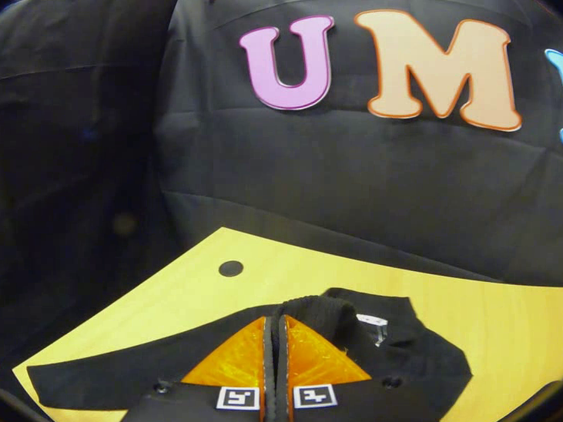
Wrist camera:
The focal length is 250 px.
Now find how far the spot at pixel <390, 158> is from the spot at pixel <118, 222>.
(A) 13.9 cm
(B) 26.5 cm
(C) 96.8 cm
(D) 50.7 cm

(C)

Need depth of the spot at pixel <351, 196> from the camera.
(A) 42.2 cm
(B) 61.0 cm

(B)

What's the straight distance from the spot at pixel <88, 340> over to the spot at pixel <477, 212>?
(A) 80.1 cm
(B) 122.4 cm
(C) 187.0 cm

(A)

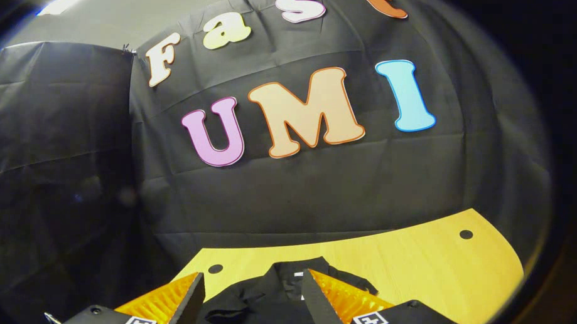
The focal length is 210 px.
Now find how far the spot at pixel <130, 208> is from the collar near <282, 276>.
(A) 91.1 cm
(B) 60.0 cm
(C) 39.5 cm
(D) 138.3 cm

(A)

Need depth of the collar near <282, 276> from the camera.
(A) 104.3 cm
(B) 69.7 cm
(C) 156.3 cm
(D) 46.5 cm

(D)

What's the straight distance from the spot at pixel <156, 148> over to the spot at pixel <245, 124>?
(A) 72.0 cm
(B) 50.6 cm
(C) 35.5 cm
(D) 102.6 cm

(B)

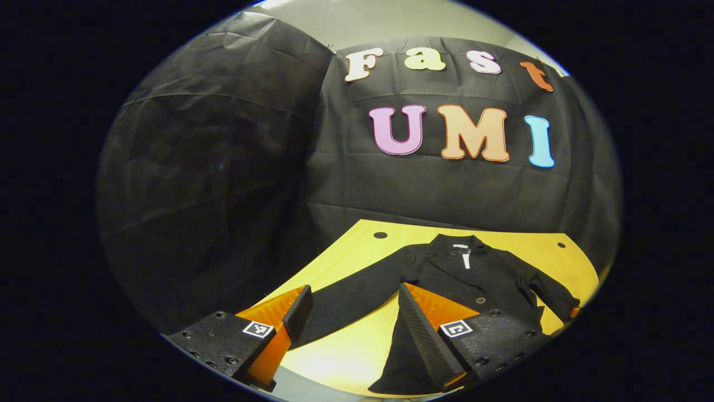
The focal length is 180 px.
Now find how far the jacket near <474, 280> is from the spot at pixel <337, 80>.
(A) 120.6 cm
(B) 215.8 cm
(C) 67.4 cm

(A)

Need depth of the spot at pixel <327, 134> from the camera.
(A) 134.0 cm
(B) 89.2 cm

(B)

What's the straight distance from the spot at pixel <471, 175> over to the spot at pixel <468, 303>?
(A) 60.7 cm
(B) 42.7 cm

(A)

